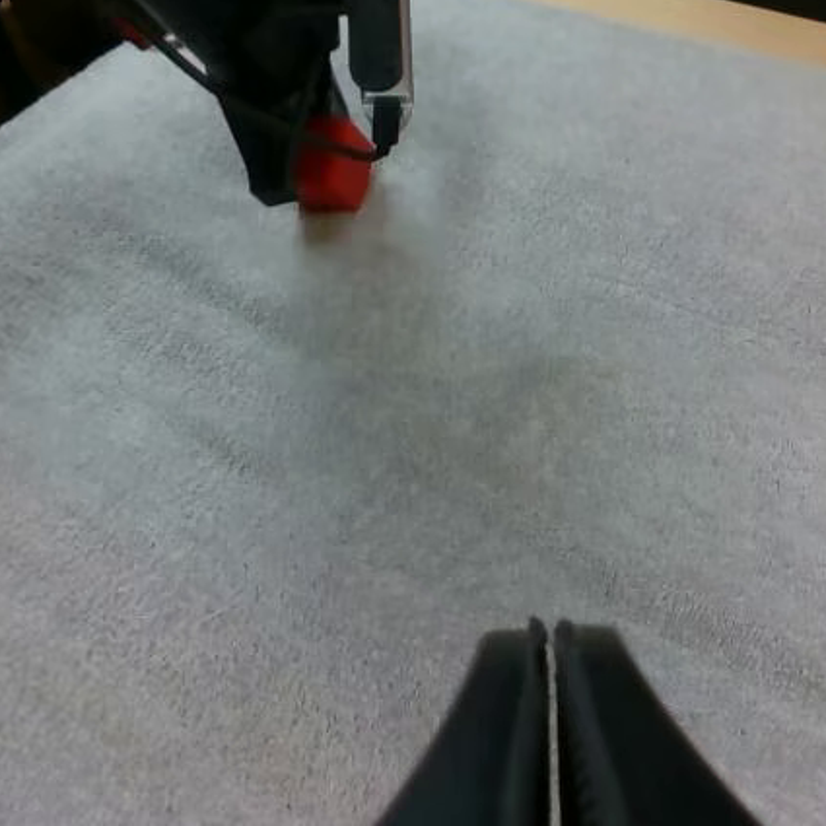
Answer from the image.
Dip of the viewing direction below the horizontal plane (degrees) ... 48
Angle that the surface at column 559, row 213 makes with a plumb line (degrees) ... 90
